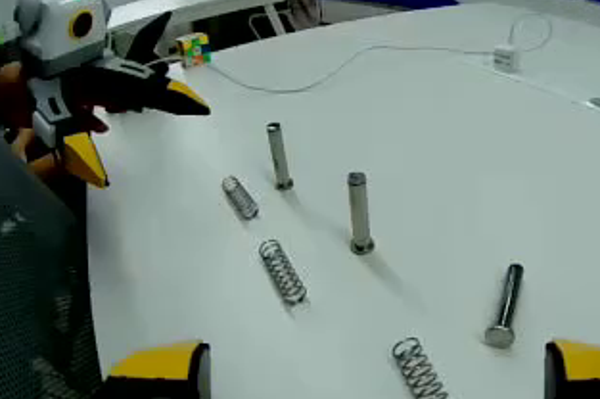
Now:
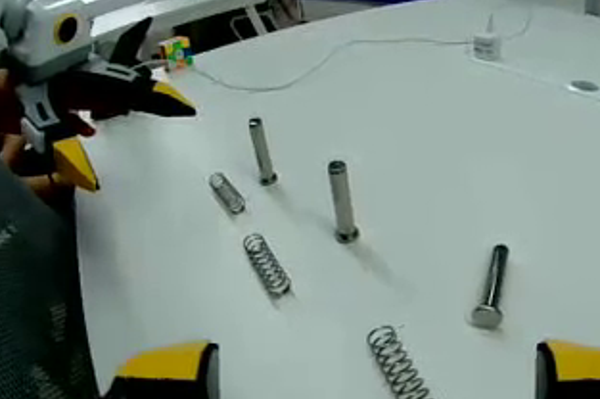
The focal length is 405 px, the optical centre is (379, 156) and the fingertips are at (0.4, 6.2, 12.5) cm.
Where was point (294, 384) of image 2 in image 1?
[305, 392]
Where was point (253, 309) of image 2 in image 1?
[266, 315]
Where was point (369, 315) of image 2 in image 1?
[382, 327]
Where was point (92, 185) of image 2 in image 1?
[102, 181]
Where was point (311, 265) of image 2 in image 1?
[325, 274]
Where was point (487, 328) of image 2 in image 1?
[500, 348]
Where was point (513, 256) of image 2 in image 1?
[527, 276]
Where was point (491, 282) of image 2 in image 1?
[505, 302]
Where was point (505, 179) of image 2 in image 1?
[520, 196]
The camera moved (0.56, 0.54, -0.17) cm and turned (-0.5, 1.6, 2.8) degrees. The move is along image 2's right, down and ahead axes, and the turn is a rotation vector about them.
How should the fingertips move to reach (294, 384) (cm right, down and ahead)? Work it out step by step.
In image 1: (305, 392)
Lens distortion: too large to triangulate
Depth by eye ≈ 17.8 cm
Right of the camera ≈ -4.3 cm
Down from the camera ≈ 11.5 cm
From the fingertips = (right, down, depth) - fingertips = (-4.3, 11.5, 17.8) - (0.4, 6.2, 12.5) = (-4.7, 5.3, 5.3) cm
If I closed now, would that point be between the fingertips? no
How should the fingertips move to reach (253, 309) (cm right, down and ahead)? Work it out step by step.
In image 1: (266, 315)
Lens distortion: too large to triangulate
Depth by eye ≈ 22.2 cm
Right of the camera ≈ -7.5 cm
Down from the camera ≈ 9.2 cm
From the fingertips = (right, down, depth) - fingertips = (-7.5, 9.2, 22.2) - (0.4, 6.2, 12.5) = (-7.9, 3.0, 9.7) cm
If I closed now, would that point be between the fingertips? no
